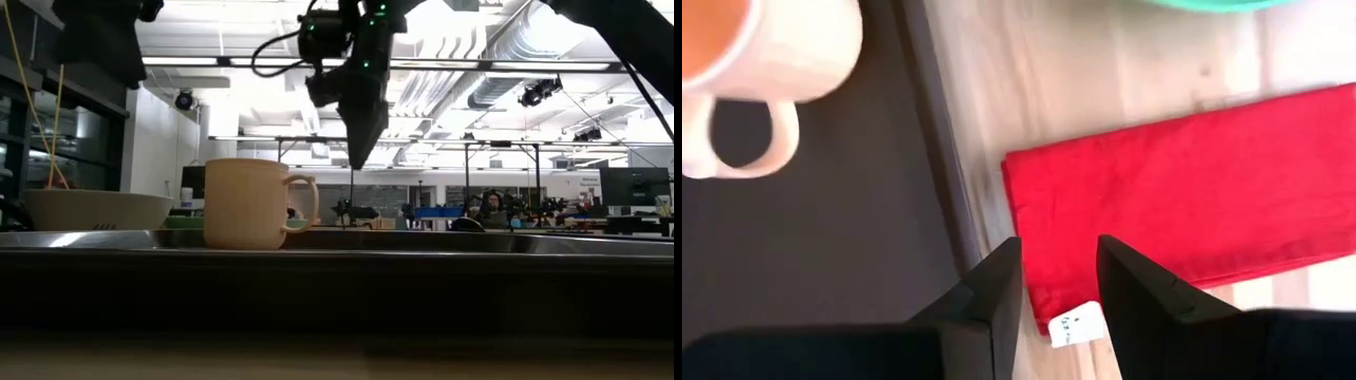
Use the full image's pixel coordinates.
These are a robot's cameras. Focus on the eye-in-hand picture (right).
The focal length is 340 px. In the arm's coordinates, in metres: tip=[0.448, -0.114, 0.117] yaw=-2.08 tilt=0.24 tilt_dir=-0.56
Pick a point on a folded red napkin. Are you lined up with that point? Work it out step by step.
Folded red napkin: at (1187, 190)
Where the gripper would land: (1041, 202)
Error right in the image ~ 0.092 m
Error up in the image ~ 0.007 m
Image right, in the arm's axes = (cos(yaw), sin(yaw)) = (cos(-2.08), sin(-2.08)) = (-0.487, -0.873)
Image up, in the arm's axes = (-sin(yaw), cos(yaw)) = (0.873, -0.487)
Move = error right * image right + error up * image up = 0.092 * (-0.487, -0.873) + 0.007 * (0.873, -0.487) = (-0.039, -0.084) m
Target = tip + move = (0.448, -0.114) + (-0.039, -0.084) = (0.409, -0.198) m
Length of the move = sqrt((-0.039)**2 + (-0.084)**2) = 0.093 m
Lined up (within 0.02 m)? 0.093 >= 0.02, so no
